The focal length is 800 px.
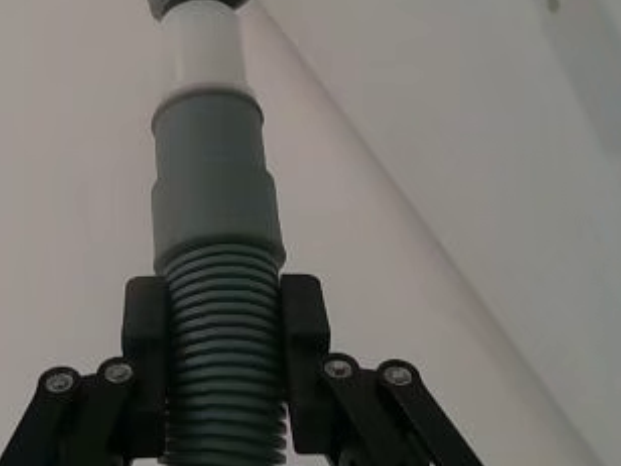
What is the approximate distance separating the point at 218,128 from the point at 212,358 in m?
0.050

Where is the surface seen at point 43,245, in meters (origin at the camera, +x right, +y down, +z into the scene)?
(-0.159, 0.007, 0.457)

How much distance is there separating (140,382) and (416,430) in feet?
0.162

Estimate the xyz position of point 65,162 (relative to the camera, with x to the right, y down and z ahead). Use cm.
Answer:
(-15.9, -4.6, 50.0)

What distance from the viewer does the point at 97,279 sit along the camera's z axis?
44.8 cm

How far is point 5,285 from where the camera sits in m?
0.439

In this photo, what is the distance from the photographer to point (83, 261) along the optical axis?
0.453 m

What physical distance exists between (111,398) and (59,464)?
0.016 m

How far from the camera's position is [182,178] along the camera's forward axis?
0.166 metres

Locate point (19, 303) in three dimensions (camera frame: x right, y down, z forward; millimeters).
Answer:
(-165, 40, 434)

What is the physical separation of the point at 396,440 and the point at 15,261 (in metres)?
0.366

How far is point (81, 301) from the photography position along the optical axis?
0.440 metres

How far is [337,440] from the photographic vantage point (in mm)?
144

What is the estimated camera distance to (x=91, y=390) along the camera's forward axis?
0.140 meters

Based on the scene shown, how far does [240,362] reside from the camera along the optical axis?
153mm

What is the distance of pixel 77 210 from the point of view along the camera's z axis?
477 mm
